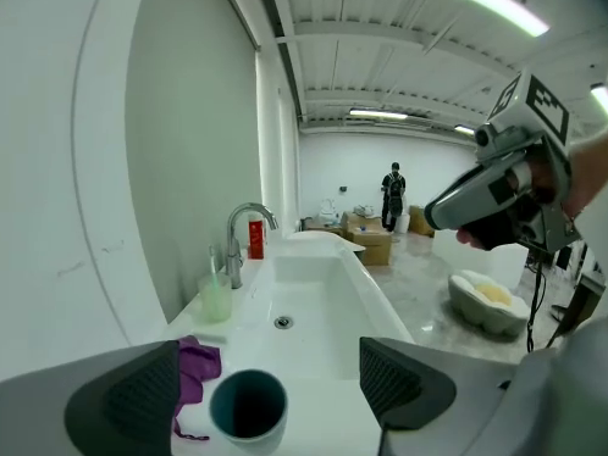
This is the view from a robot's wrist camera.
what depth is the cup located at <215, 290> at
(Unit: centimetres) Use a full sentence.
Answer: Looking through the camera, the cup located at <215, 290> is about 40.6 cm away.
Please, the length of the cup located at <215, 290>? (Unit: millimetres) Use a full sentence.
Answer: A ruler laid along the cup located at <215, 290> would read about 114 mm.
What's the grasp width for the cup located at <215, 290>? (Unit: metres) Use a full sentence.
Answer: The breadth of the cup located at <215, 290> is about 0.071 m.
